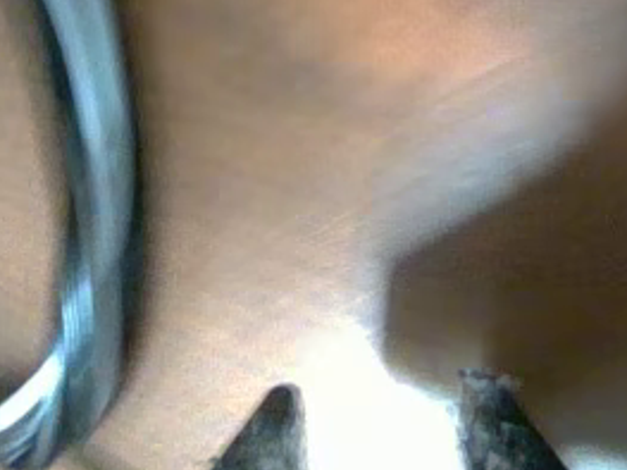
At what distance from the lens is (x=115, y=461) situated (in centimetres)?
15.1

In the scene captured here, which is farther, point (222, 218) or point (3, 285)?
point (3, 285)

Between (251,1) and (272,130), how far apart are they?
1.8cm

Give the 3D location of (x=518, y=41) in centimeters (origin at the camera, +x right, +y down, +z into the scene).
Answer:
(2.3, -2.2, 8.5)

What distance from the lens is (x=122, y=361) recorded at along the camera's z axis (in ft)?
0.465

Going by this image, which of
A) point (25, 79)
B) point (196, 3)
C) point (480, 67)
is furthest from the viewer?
point (25, 79)

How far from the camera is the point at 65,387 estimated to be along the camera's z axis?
141 millimetres

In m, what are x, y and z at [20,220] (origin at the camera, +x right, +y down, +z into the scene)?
(-0.054, -0.003, 0.148)

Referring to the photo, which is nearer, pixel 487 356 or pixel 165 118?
pixel 487 356

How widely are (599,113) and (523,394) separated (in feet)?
0.120

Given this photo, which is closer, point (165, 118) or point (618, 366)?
point (618, 366)

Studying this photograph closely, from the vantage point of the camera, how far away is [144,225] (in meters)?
0.129

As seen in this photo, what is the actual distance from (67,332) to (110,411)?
0.020m

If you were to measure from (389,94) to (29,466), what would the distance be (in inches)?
4.33

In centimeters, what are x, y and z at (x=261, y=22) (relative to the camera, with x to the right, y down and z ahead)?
(-0.7, -2.9, 10.4)

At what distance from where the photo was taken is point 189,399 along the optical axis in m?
0.134

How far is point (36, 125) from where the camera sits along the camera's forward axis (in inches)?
5.40

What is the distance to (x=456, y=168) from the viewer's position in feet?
0.306

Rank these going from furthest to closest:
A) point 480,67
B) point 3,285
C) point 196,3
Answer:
point 3,285, point 196,3, point 480,67

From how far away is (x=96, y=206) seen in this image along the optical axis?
12.7cm

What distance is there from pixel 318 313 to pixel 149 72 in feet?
0.147

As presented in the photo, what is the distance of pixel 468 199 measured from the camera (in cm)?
9.4
